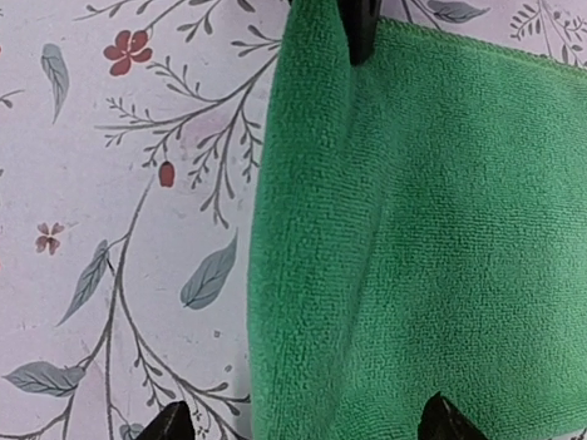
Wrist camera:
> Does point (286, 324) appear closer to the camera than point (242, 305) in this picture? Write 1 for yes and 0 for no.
1
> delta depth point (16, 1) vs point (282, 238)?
Point (16, 1) is 21 millimetres farther back.
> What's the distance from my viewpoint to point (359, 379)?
Looks like 128 millimetres.
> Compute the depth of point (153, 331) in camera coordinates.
The camera is 125 millimetres from point (153, 331).
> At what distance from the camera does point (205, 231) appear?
Looks like 131 millimetres.
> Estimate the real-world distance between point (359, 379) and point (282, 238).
My estimate is 55 millimetres.
